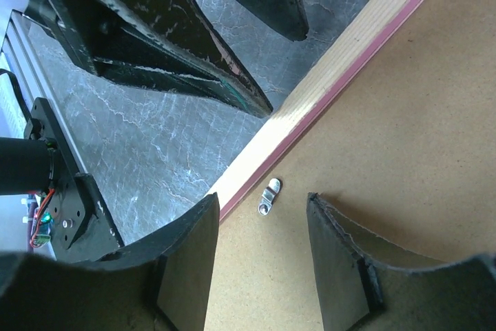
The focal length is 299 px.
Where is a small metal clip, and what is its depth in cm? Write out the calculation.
Pixel: (269, 197)
Edge pixels: (260, 214), (277, 178)
Apparent size = sqrt((277 - 260)^2 + (214 - 178)^2) = 40 px
Actual size: about 2.4 cm
Depth = focal length * actual size / apparent size = 299 * 2.4 / 40 = 17.9 cm
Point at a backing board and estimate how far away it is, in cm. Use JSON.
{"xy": [423, 124], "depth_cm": 12.5}
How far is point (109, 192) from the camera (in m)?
0.290
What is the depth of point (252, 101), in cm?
13.5
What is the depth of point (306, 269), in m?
0.155
